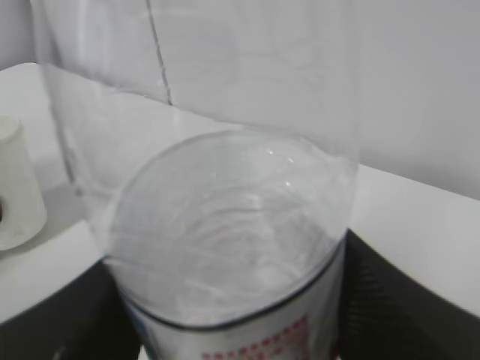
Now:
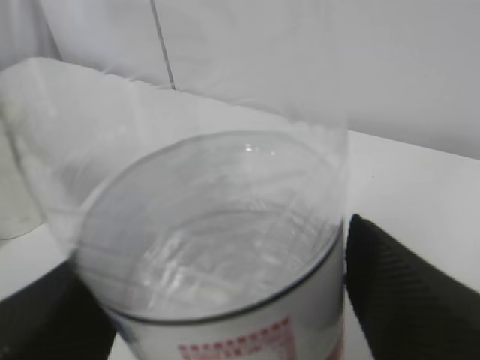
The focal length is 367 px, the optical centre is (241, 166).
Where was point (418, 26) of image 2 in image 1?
[406, 69]
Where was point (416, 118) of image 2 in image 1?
[402, 151]
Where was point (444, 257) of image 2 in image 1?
hidden
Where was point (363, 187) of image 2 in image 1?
[351, 218]
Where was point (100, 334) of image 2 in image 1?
on the gripper
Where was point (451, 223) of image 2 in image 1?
[430, 257]
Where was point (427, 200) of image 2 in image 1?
[410, 234]
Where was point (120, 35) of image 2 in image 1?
[120, 51]
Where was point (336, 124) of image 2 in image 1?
[327, 152]
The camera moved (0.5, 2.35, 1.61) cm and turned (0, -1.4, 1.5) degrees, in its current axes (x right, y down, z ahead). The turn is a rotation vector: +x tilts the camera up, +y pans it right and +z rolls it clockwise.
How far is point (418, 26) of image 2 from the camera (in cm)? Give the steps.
Match in image 1: (406, 69)
Lens distortion: small
With the camera's turn undone = (406, 69) rotated by (0, 1.4, -1.5) degrees = (414, 63)
Disparity in y = 63 - 26 = 37 px
Pixels from centre = 63 - 166 = -103 px
Depth = (focal length × move down - pixels from centre × move ahead) / disparity = (367 × 2.35 - (-103) × 1.61) / 37 = (862.45 - (-165.83)) / 37 = 1028.28 / 37 = 27.8 cm
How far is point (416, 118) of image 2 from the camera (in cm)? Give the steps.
Match in image 1: (402, 151)
Lens distortion: small
With the camera's turn undone = (402, 151) rotated by (0, 1.4, -1.5) degrees = (412, 146)
Disparity in y = 146 - 118 = 28 px
Pixels from centre = 146 - 166 = -20 px
Depth = (focal length × move down - pixels from centre × move ahead) / disparity = (367 × 2.35 - (-20) × 1.61) / 28 = (862.45 - (-32.2)) / 28 = 894.65 / 28 = 32.0 cm
